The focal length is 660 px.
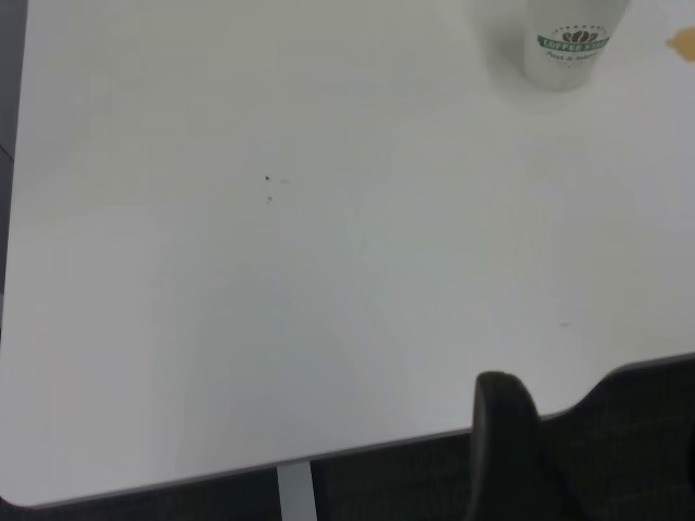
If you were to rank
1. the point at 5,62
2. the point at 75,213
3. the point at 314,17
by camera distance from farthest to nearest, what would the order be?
the point at 5,62 → the point at 314,17 → the point at 75,213

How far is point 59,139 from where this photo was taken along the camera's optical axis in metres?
0.60

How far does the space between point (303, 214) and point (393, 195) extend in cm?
7.7

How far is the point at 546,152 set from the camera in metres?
0.56

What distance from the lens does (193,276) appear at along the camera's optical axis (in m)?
0.53

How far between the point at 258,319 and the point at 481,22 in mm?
354

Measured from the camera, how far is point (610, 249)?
0.52 metres

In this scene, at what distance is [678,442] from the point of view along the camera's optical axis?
52.67 inches

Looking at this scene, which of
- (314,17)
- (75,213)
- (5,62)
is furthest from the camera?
(5,62)

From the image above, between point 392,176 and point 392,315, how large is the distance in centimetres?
12.7

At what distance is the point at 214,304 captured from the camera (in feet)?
1.71

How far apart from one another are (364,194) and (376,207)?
1.7 cm

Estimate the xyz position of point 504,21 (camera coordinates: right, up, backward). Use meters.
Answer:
(0.140, 0.233, -0.629)

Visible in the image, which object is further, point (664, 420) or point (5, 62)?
point (664, 420)

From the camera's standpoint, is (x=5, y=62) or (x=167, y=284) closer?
(x=167, y=284)

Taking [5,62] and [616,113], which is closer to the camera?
[616,113]

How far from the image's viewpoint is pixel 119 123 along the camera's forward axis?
1.985 feet

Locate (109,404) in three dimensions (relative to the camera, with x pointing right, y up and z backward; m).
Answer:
(-0.180, -0.100, -0.492)

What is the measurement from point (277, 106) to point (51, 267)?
23.6 cm

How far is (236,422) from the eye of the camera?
0.48 metres

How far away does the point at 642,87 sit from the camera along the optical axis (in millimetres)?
586

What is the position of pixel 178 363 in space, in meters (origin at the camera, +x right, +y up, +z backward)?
(-0.132, -0.071, -0.502)

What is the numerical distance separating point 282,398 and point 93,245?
20.9cm
